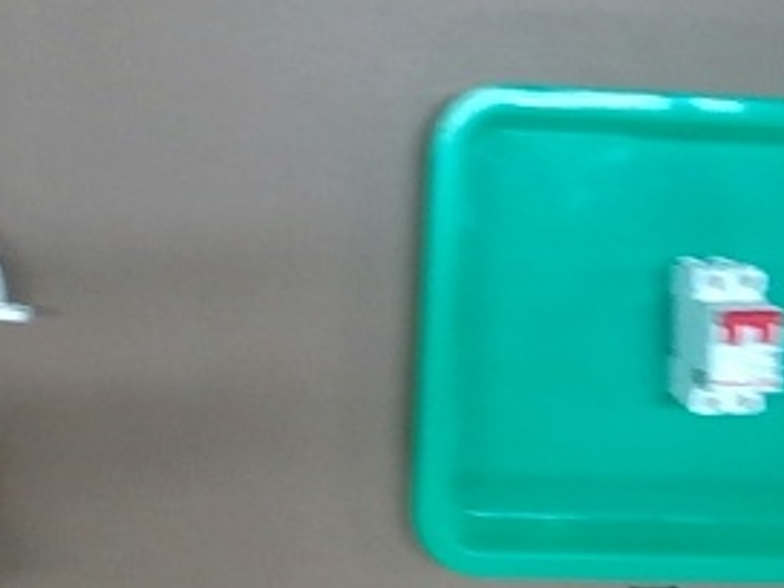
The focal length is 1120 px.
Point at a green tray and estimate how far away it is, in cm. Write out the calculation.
Position in the image: (540, 376)
Opposite edges: (714, 582), (736, 98)
Size in the image = sqrt((736 - 714)^2 + (582 - 98)^2) = 484 px
Real size ≈ 26.4 cm
Distance = focal length * real size / size in the image = 1120 * 26.4 / 484 = 61.1 cm
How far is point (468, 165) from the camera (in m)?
0.606
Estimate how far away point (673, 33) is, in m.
0.610
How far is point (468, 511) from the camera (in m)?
0.616
